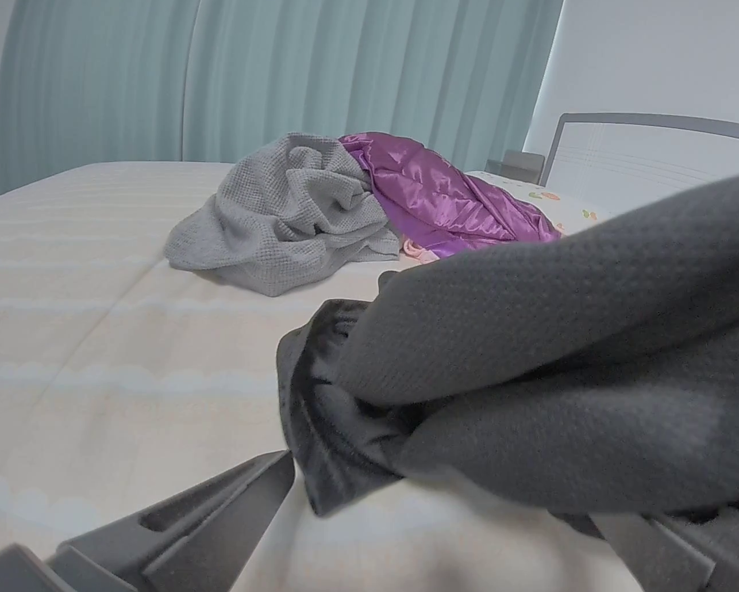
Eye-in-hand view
<question>how far away is the surface at column 365, row 88 from the camera in this shot
Use centimeters. No need to be exact. Tell me briefly.</question>
<answer>About 123 cm.</answer>
<question>I need to know which of the surface at column 283, row 533 and the surface at column 256, row 113 is farther from the camera. Answer in a sentence.</question>
<answer>The surface at column 256, row 113 is further away.</answer>
<question>What's the 3D distance the surface at column 256, row 113 to the surface at column 530, row 136? Use centimeters. No need to be exact. Tell me briefly.</question>
<answer>Roughly 134 cm.</answer>
